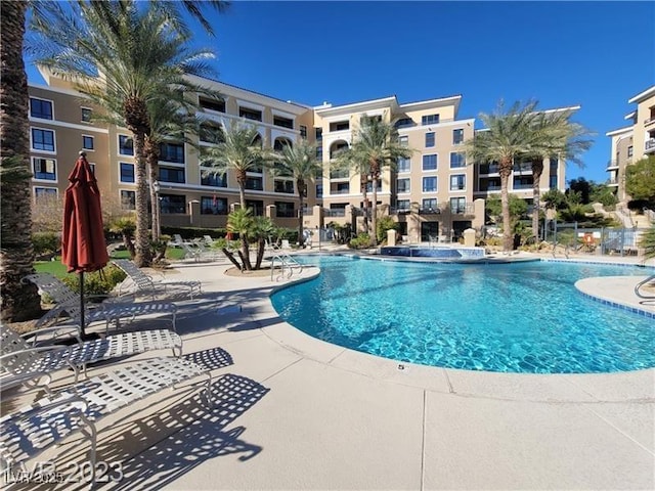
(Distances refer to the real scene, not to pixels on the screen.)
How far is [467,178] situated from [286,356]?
39028 millimetres

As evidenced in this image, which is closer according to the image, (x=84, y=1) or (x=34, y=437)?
(x=34, y=437)

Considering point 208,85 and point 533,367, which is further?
point 208,85

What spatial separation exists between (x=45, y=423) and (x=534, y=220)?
28956 mm

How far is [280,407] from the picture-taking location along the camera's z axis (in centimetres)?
308

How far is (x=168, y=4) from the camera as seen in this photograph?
1017 centimetres

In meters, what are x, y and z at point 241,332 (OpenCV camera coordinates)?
(-1.44, 1.45, 5.26)

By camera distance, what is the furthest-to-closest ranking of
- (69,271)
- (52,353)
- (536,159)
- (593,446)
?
1. (536,159)
2. (69,271)
3. (52,353)
4. (593,446)

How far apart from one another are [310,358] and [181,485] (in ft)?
7.26

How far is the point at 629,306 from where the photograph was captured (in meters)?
7.07

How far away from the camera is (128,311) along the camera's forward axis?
4969mm

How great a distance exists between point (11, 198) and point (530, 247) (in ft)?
86.4

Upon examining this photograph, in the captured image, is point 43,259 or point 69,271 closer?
point 69,271

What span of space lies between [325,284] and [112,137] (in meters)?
33.2

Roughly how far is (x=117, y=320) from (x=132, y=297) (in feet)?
8.28

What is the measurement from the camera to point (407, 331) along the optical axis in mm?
6398

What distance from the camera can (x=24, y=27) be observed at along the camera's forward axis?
5.73 meters

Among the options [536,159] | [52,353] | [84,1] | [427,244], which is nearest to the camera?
[52,353]

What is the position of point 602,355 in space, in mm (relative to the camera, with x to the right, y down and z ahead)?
(4556, 1824, 5246)

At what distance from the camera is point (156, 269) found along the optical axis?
1248 cm

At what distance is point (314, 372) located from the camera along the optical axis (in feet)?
12.5

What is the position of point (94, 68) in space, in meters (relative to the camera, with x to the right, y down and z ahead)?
(-9.05, -6.90, 12.30)

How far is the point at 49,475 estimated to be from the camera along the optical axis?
7.43ft
